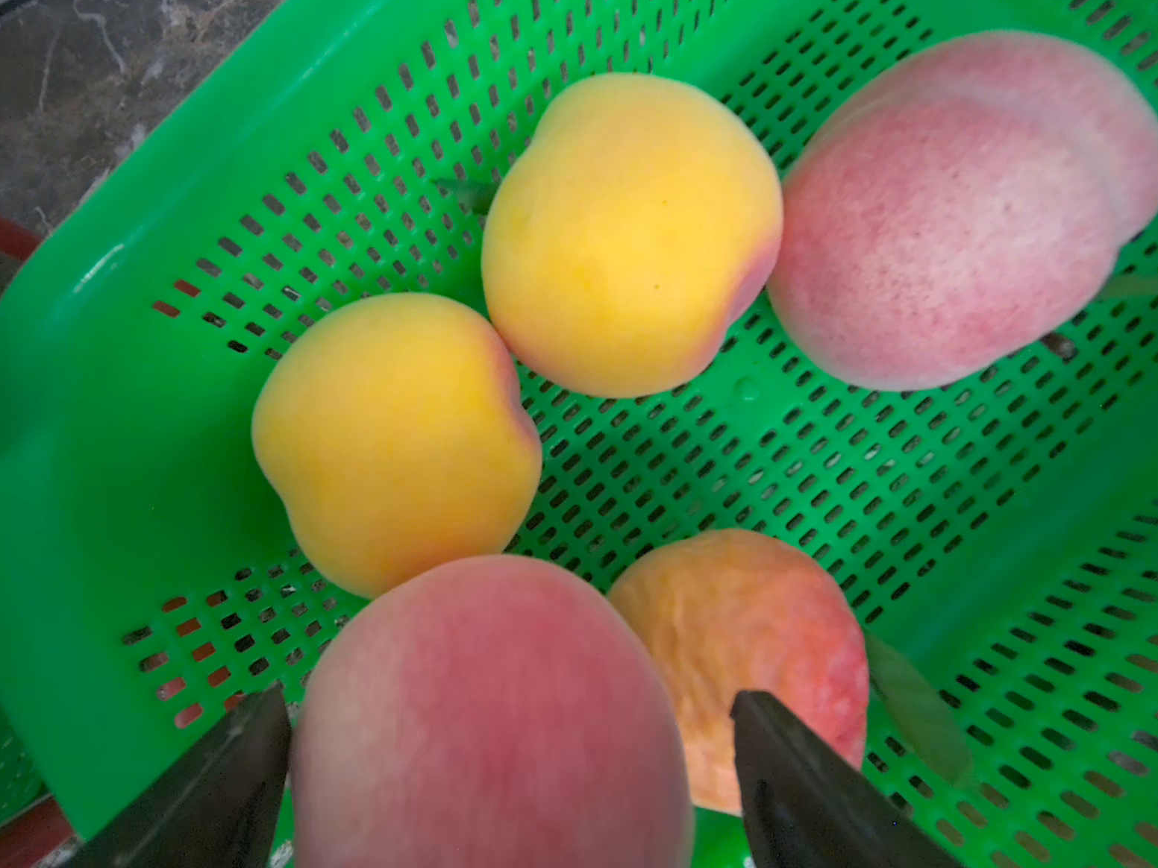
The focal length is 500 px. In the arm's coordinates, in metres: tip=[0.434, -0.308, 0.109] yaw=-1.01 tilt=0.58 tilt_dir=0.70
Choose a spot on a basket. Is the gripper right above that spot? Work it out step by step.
Basket: pixel (1007, 508)
Where the gripper would land: (508, 712)
Offset right in the image ≈ 0.164 m
Offset up in the image ≈ 0.032 m
Image right, in the arm's axes = (cos(yaw), sin(yaw)) = (cos(-1.01), sin(-1.01)) = (0.532, -0.847)
Image up, in the arm's axes = (-sin(yaw), cos(yaw)) = (0.847, 0.532)
Move = offset right × image right + offset up × image up = 0.164 × (0.532, -0.847) + 0.032 × (0.847, 0.532) = (0.114, -0.122) m
New position = tip + move = (0.434, -0.308) + (0.114, -0.122) = (0.548, -0.430) m
Length of the move = √(0.114² + (-0.122)²) = 0.167 m
Lined up (within 0.02 m)? 0.167 ≥ 0.02, so no
